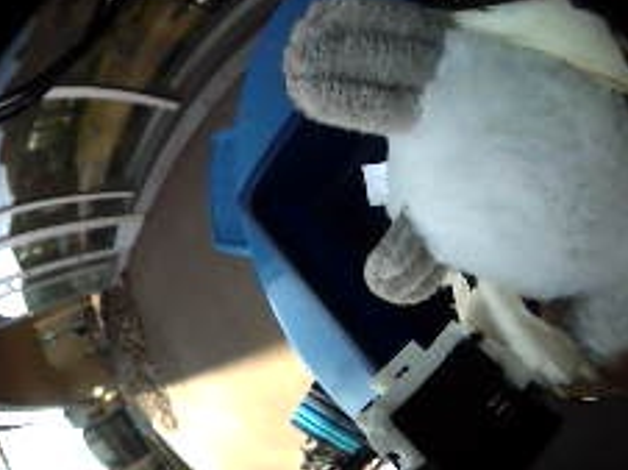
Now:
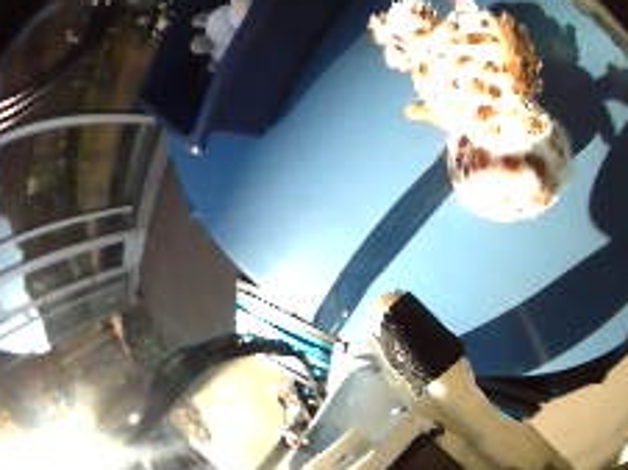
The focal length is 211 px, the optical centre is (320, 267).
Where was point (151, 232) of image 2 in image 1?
[149, 220]
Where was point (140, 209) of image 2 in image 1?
[140, 197]
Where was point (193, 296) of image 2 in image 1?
[186, 298]
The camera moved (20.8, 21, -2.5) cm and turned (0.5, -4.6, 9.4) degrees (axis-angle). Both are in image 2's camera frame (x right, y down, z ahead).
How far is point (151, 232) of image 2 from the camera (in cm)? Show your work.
In image 1: (149, 220)
Lens distortion: too large to triangulate
Estimated depth ≈ 206.1 cm
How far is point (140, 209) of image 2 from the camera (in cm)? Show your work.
In image 1: (140, 197)
Lens distortion: too large to triangulate
Estimated depth ≈ 175.9 cm
